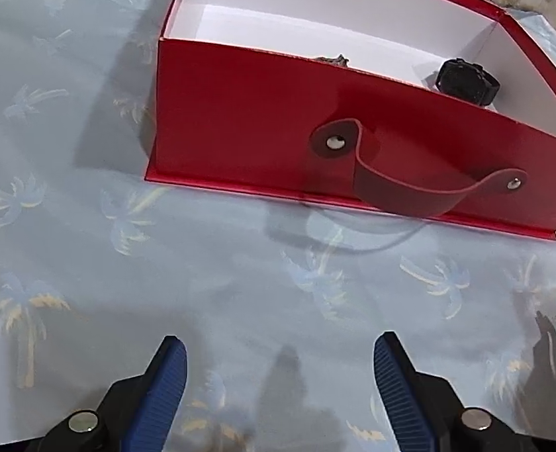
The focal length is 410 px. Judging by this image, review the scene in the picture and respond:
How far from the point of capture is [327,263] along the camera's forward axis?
0.223 m

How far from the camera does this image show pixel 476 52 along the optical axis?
40.5 cm

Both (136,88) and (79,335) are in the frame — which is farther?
(136,88)

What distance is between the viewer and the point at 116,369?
6.39 inches

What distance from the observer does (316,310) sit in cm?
20.4

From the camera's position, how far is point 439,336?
21.1 cm

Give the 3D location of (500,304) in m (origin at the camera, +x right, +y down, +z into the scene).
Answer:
(0.146, 0.051, 0.235)

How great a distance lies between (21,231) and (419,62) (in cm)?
39.7

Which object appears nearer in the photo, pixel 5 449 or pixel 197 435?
pixel 5 449

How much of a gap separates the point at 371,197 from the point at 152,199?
0.390 feet

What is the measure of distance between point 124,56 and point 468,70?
1.001 ft

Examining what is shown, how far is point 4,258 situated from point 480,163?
27.4cm

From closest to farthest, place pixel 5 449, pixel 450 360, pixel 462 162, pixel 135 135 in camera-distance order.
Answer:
pixel 5 449 < pixel 450 360 < pixel 462 162 < pixel 135 135

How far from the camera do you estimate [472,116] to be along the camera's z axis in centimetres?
19.5

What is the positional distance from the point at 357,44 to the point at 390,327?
297mm

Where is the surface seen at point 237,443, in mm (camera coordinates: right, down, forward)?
(-17, 93, 156)

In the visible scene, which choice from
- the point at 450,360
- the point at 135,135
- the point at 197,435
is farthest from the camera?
the point at 135,135

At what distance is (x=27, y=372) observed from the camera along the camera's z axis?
0.149 m

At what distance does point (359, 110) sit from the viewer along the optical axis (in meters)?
0.195

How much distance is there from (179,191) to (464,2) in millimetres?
361

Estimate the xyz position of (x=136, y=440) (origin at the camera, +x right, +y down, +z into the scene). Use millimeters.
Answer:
(-30, 45, 73)

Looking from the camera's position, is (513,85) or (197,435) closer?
(197,435)

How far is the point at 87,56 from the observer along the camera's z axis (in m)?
0.286
